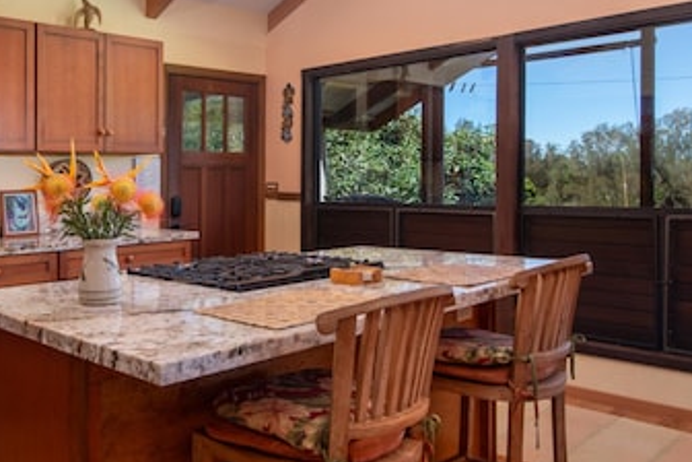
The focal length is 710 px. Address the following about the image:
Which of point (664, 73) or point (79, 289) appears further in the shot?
point (664, 73)

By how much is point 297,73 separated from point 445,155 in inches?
55.4

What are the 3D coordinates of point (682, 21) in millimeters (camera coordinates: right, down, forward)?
(1733, -1104, 3969)

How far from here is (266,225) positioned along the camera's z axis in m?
5.73

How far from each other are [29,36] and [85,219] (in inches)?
95.9

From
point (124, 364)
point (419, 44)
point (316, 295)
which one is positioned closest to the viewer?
point (124, 364)

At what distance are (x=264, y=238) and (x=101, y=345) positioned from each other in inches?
169

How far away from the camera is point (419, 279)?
250cm

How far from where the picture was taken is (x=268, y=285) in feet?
7.28

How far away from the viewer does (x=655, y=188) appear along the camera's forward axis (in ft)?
13.6

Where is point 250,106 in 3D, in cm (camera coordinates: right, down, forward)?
(-78, -101, 562)

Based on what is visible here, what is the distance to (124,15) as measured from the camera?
455 centimetres

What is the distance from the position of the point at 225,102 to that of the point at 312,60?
74 cm

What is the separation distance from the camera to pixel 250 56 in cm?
553

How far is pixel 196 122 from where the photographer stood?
5.18m

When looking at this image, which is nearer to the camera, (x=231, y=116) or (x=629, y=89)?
(x=629, y=89)

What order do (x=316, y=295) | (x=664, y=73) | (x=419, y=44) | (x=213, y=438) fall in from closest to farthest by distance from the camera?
(x=213, y=438)
(x=316, y=295)
(x=664, y=73)
(x=419, y=44)

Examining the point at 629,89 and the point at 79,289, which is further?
the point at 629,89

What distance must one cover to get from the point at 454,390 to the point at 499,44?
2.79 meters

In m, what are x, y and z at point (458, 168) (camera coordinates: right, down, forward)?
(0.72, -0.42, 4.86)

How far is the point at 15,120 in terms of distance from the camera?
12.1 ft

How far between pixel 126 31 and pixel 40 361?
3.45 meters

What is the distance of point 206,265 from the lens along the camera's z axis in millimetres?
2571
